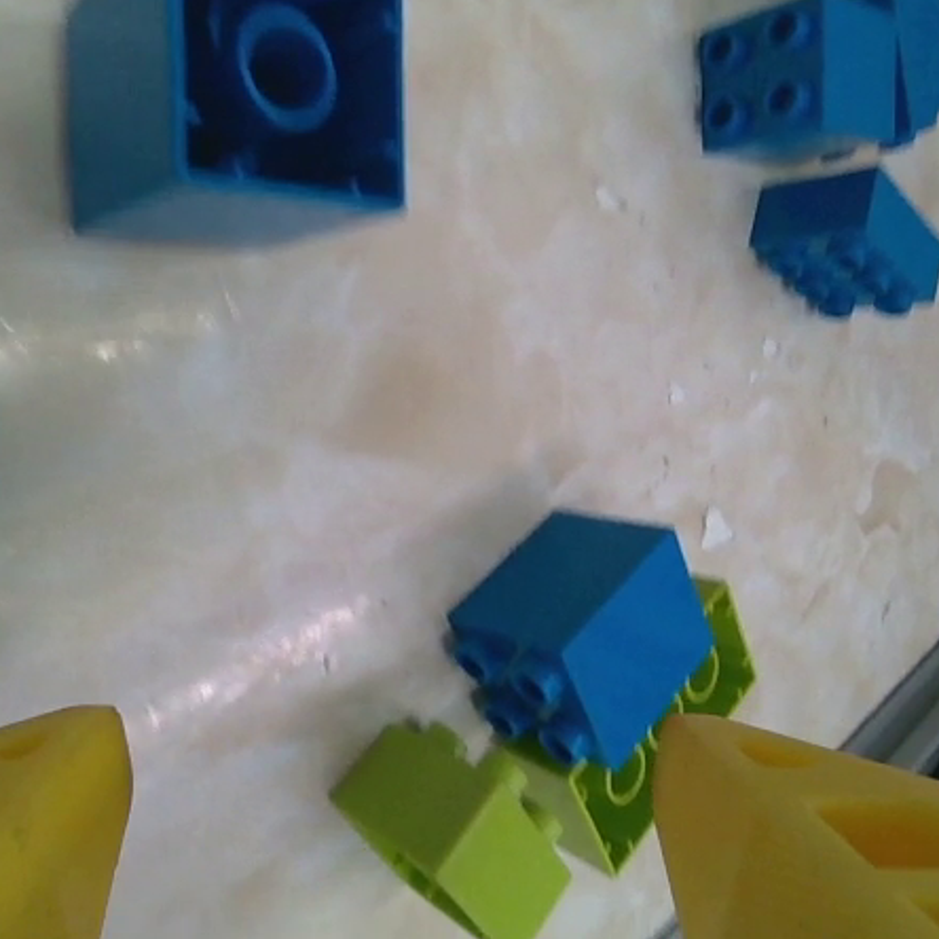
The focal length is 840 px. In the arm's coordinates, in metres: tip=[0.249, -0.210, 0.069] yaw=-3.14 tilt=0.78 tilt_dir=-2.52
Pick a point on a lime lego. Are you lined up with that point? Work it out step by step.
Lime lego: pixel (453, 823)
Where the gripper would land, going straight down: (180, 646)
Error right in the picture ≈ 0.037 m
Error up in the picture ≈ -0.030 m
Picture right, in the arm's axes = (cos(yaw), sin(yaw)) = (cos(-3.14), sin(-3.14)) = (-1.000, -0.002)
Picture up, in the arm's axes = (-sin(yaw), cos(yaw)) = (0.002, -1.000)
Move = error right × picture right + error up × picture up = 0.037 × (-1.000, -0.002) + (-0.030) × (0.002, -1.000) = (-0.037, 0.030) m
New position = tip + move = (0.249, -0.210) + (-0.037, 0.030) = (0.212, -0.180) m
Length of the move = √((-0.037)² + 0.030²) = 0.048 m
Lined up (within 0.02 m)? 0.048 ≥ 0.02, so no
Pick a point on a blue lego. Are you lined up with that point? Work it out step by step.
Blue lego: pixel (580, 622)
Where the gripper would land, going straight down: (180, 646)
Error right in the picture ≈ 0.065 m
Error up in the picture ≈ 0.001 m
Picture right, in the arm's axes = (cos(yaw), sin(yaw)) = (cos(-3.14), sin(-3.14)) = (-1.000, -0.002)
Picture up, in the arm's axes = (-sin(yaw), cos(yaw)) = (0.002, -1.000)
Move = error right × picture right + error up × picture up = 0.065 × (-1.000, -0.002) + 0.001 × (0.002, -1.000) = (-0.065, -0.001) m
New position = tip + move = (0.249, -0.210) + (-0.065, -0.001) = (0.184, -0.211) m
Length of the move = √((-0.065)² + (-0.001)²) = 0.065 m
Lined up (within 0.02 m)? 0.065 ≥ 0.02, so no
